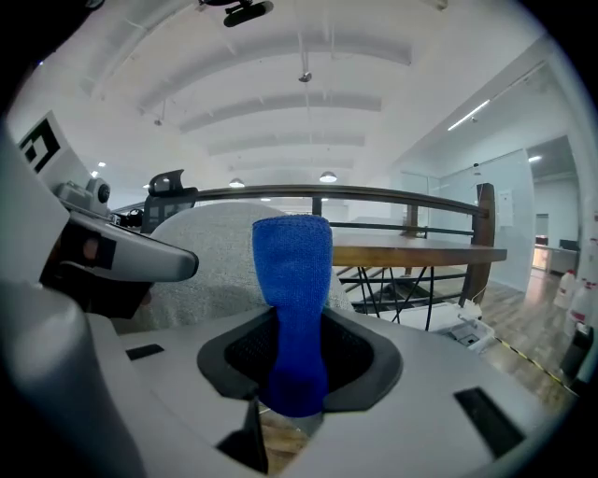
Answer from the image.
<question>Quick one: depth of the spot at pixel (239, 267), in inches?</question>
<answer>5.7 inches</answer>
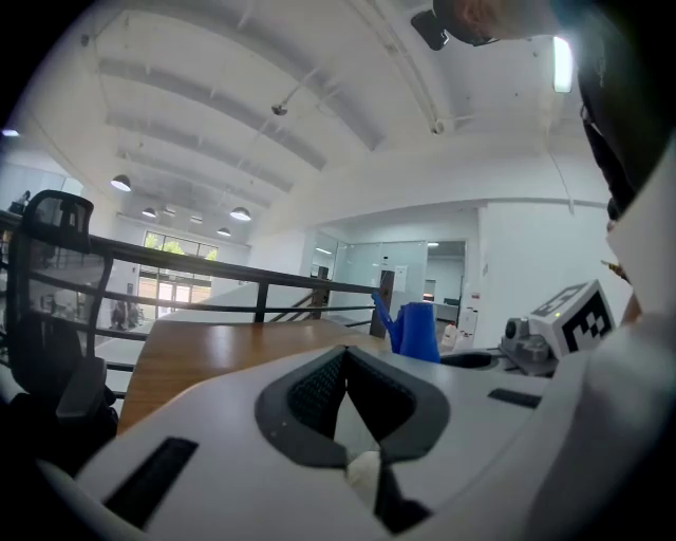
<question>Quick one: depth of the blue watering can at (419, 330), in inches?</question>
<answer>5.0 inches</answer>
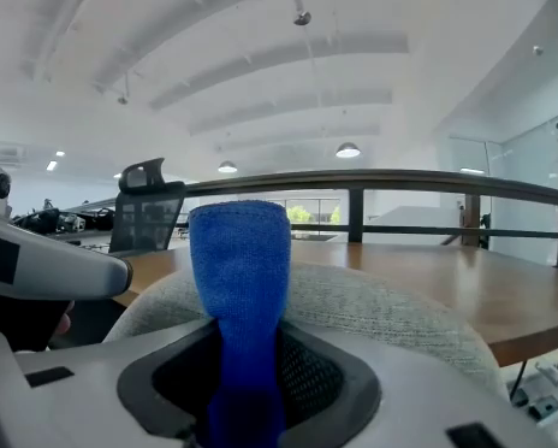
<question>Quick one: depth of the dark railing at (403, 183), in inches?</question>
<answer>26.3 inches</answer>
